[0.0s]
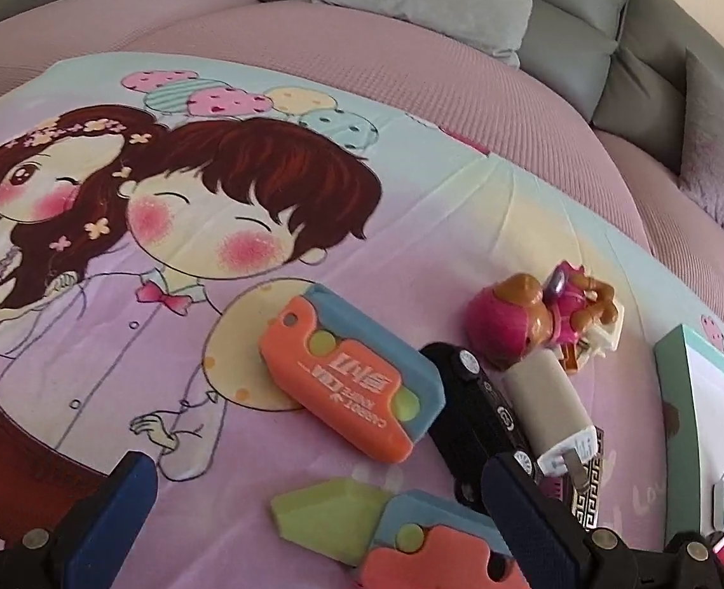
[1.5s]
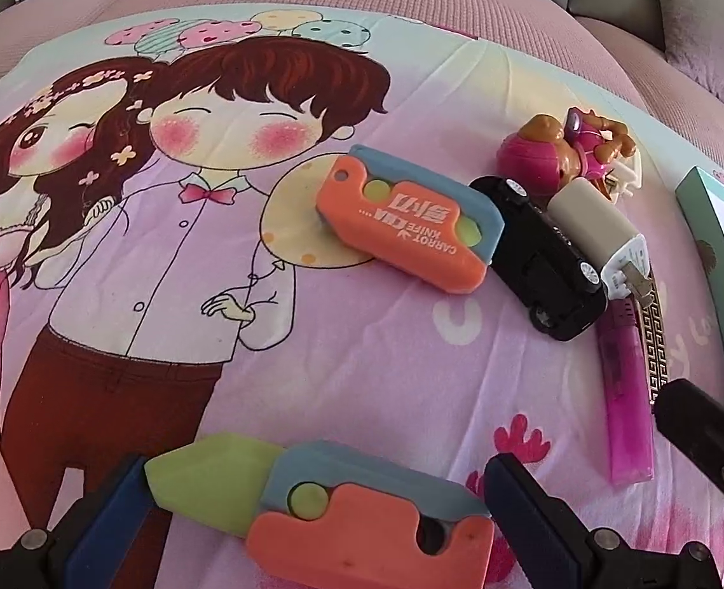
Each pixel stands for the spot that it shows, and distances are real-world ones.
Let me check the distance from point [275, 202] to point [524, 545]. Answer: 6.1in.
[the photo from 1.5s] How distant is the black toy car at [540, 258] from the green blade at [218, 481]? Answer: 5.3in.
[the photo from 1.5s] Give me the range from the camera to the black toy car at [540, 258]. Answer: 5.5in.
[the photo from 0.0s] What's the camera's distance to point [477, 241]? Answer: 9.0in.
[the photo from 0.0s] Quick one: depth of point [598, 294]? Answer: 6.8in.
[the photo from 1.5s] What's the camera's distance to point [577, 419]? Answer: 5.2in.
